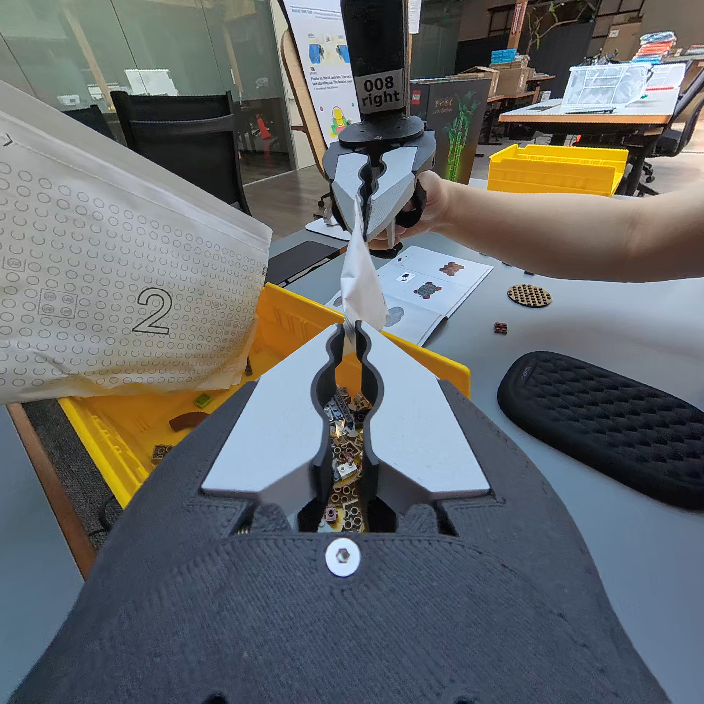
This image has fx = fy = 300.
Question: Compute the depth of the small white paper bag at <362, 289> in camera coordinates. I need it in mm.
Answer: 150

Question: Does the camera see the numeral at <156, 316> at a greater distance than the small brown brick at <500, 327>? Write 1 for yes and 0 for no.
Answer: 0

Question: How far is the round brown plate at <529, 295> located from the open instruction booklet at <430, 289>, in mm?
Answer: 156

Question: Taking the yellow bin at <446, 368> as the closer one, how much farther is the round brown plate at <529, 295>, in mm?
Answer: 238

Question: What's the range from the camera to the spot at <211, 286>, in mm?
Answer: 286

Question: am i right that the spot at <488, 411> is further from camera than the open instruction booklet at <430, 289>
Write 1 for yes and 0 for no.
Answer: 0

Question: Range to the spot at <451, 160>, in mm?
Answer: 657

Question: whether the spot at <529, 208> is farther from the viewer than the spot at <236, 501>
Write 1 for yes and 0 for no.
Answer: 1

